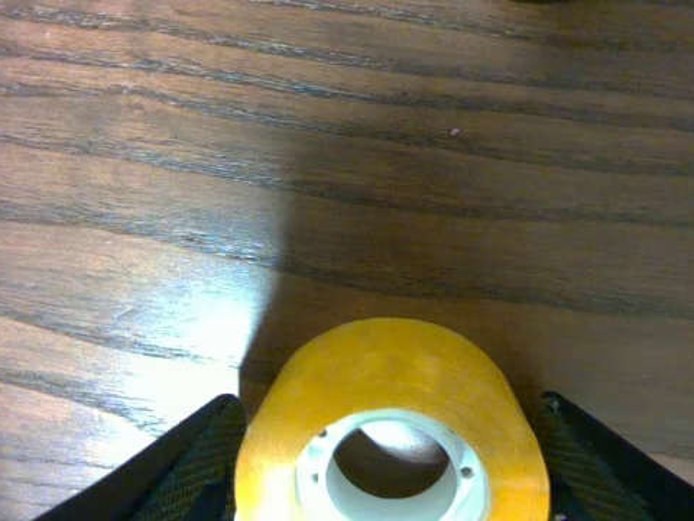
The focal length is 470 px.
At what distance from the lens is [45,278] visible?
10.2 centimetres

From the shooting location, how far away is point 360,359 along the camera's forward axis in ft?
0.266

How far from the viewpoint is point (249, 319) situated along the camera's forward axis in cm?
9.8

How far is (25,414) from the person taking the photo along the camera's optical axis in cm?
10.9

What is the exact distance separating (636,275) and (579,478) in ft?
0.132

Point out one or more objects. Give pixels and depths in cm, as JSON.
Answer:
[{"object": "yellow tape roll", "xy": [388, 384], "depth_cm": 7.8}]

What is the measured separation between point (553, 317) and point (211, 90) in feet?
0.260

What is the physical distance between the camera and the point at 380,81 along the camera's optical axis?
0.282 feet

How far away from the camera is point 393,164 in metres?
0.089

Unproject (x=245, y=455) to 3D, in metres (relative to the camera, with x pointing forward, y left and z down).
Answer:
(0.083, 0.018, 0.034)

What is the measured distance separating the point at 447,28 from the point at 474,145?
21 mm

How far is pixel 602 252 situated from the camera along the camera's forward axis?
87mm

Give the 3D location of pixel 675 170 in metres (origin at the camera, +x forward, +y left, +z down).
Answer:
(0.082, -0.061, -0.017)

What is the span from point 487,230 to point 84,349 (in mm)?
88

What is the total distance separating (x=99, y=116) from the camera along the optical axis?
0.307 ft
